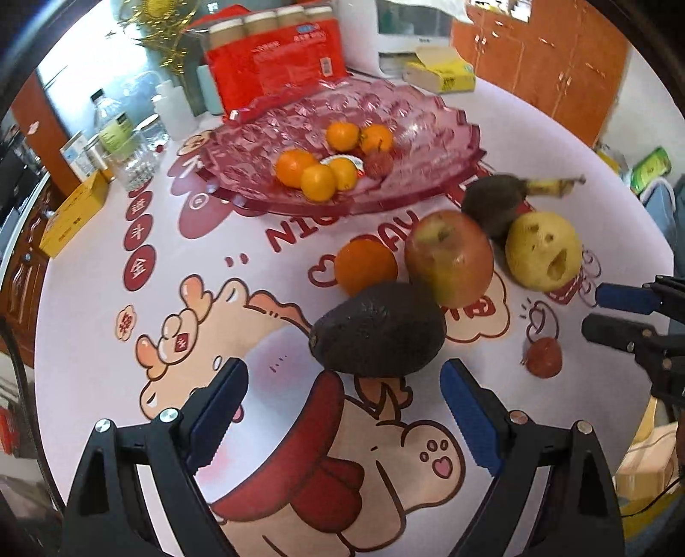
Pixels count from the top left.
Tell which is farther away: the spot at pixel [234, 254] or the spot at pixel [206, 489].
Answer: spot at pixel [234, 254]
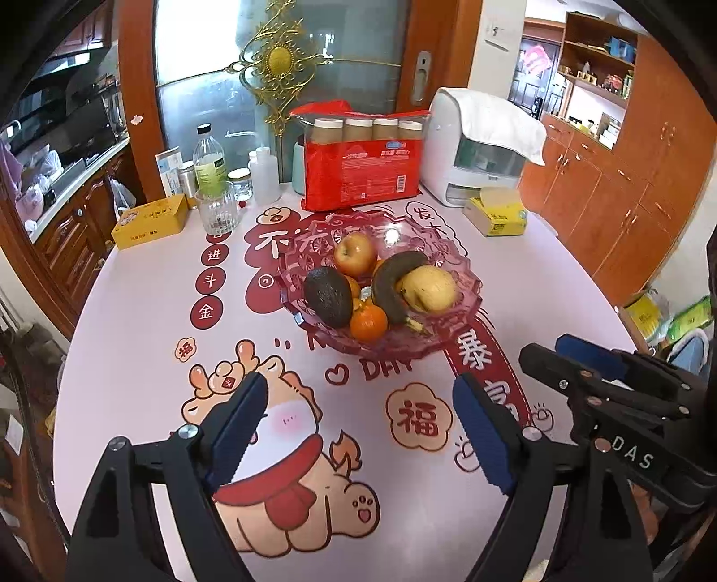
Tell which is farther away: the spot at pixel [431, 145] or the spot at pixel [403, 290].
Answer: spot at pixel [431, 145]
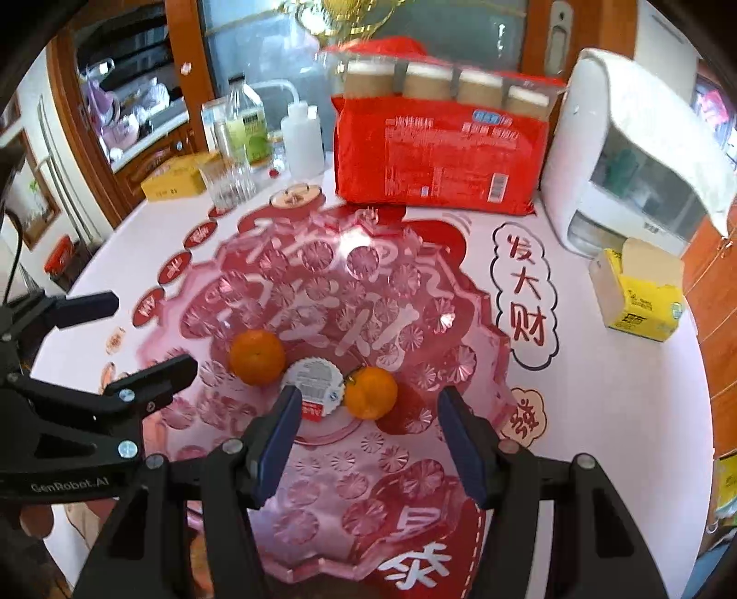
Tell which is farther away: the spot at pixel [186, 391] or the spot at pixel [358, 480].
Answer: spot at pixel [186, 391]
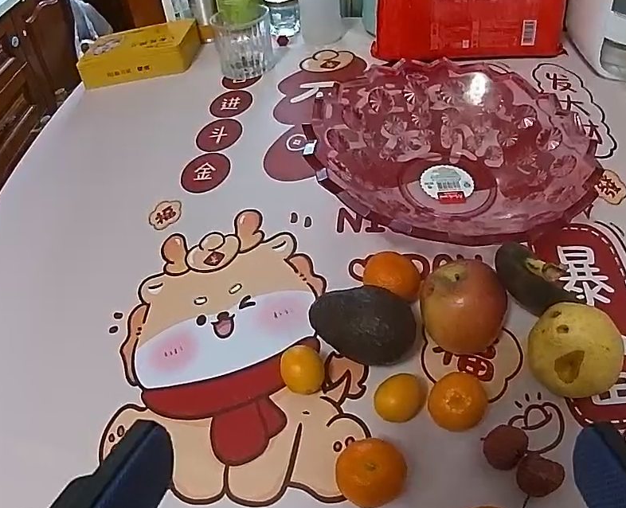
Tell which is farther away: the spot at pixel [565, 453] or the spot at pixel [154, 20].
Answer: spot at pixel [154, 20]
